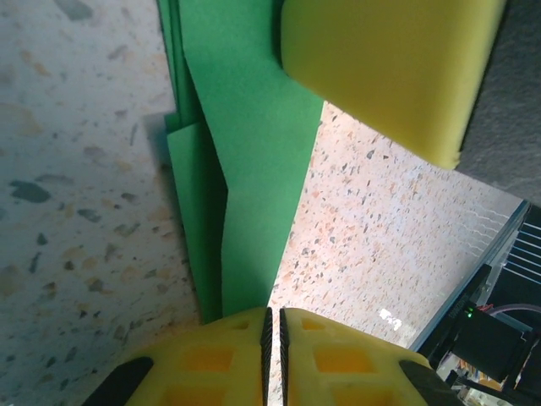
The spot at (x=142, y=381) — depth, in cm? roughly 5.7 cm
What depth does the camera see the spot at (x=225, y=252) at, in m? roughly 0.078 m
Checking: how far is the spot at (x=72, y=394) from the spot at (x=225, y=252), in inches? roughly 1.7 in
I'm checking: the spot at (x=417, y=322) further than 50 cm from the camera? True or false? false
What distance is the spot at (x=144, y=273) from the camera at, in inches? roughly 2.7 in
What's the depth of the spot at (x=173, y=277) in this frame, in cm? roughly 7.4 cm
